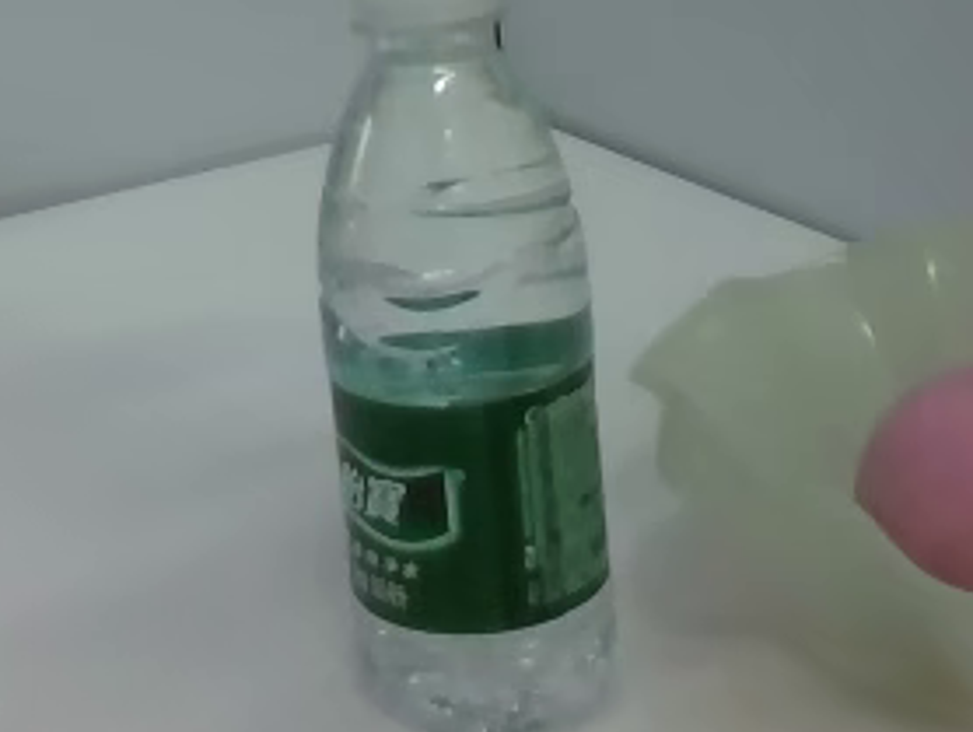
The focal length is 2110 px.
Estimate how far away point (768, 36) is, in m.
0.788
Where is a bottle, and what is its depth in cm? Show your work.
Position in the image: (463, 355)
Edge pixels: (325, 341), (590, 321)
Apparent size = √((590 - 325)² + (341 - 321)²) = 266 px
Real size ≈ 5.8 cm
Depth = focal length · real size / apparent size = 2110 · 5.8 / 266 = 46.0 cm
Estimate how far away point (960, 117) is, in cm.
69.7
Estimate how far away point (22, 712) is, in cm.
51.2
